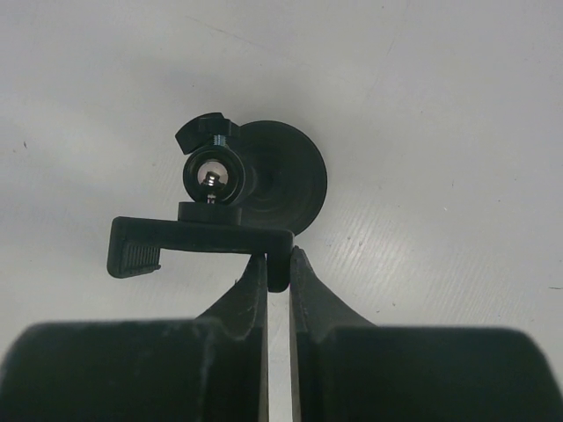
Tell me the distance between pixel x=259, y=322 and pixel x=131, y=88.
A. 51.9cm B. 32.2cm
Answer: B
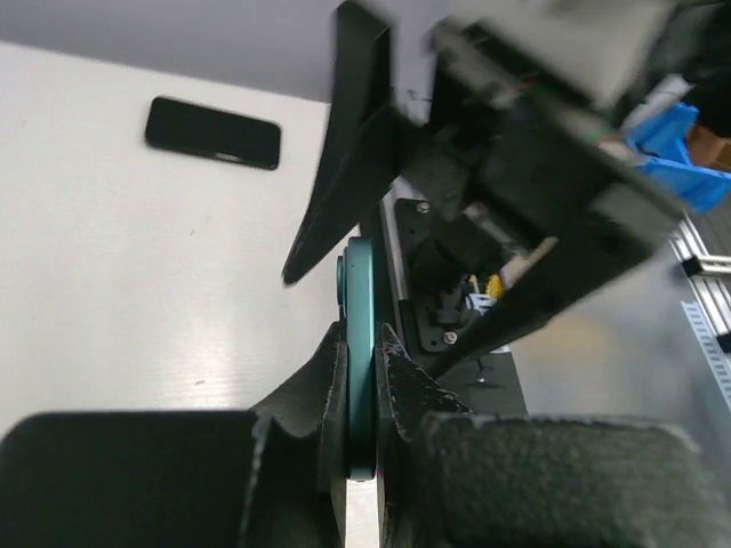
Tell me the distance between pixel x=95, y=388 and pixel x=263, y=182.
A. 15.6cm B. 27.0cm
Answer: B
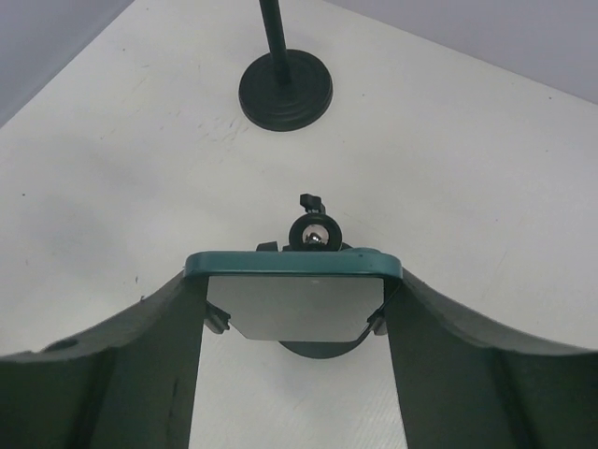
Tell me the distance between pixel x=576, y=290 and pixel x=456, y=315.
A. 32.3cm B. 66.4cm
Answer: A
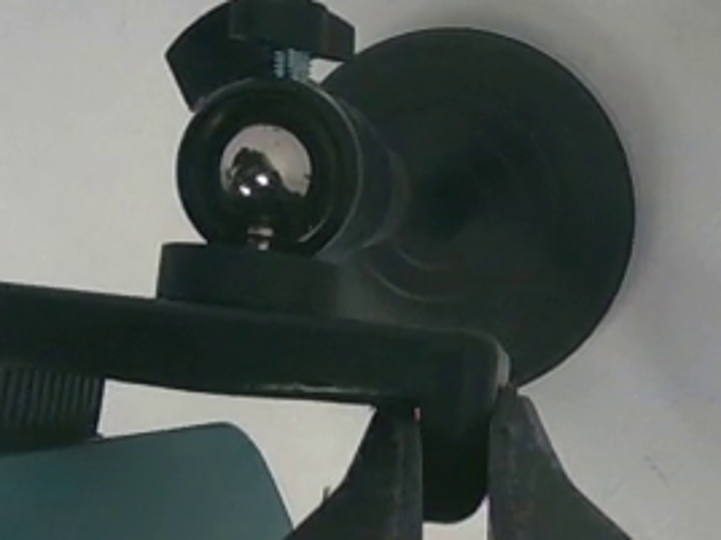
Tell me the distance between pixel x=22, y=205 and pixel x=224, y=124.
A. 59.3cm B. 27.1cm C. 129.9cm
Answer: B
